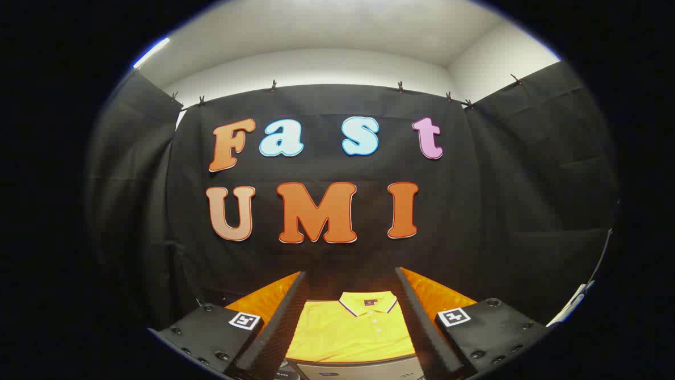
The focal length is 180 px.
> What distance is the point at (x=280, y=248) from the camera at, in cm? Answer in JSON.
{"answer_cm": 83.7}
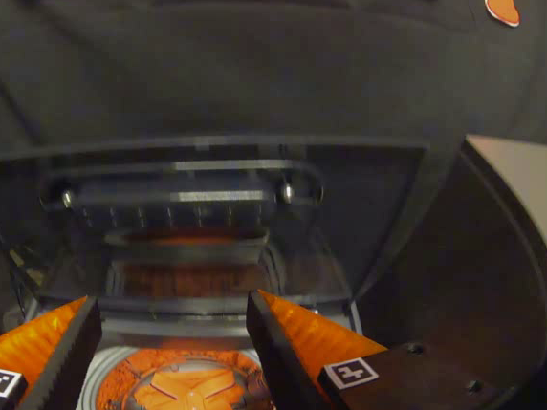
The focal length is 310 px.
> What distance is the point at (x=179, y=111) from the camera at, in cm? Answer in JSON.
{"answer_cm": 51.3}
